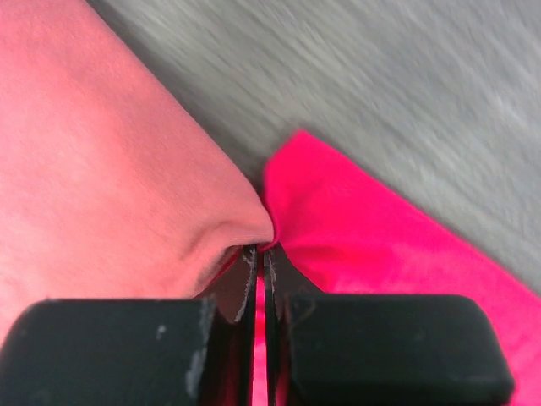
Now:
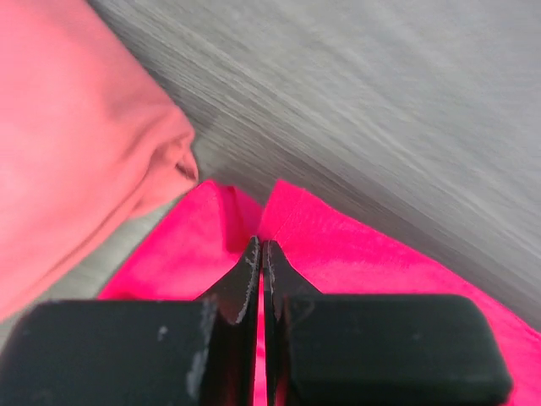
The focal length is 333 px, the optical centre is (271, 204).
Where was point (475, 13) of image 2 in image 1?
out of view
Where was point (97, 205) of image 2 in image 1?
hidden
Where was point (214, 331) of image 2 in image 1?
on the gripper
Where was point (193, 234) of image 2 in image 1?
hidden
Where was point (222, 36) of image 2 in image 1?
[241, 106]
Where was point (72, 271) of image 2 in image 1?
hidden
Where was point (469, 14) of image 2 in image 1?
out of view
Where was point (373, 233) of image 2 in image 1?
hidden
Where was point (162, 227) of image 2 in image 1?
hidden
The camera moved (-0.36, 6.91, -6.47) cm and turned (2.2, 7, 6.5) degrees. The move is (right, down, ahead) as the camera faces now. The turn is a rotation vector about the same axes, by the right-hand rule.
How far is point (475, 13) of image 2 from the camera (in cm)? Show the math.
Same point in image 1: out of view, so can't triangulate
Estimated depth: about 22.7 cm
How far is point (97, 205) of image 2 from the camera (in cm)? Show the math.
Same point in image 1: hidden, so can't triangulate
Estimated depth: about 18.2 cm
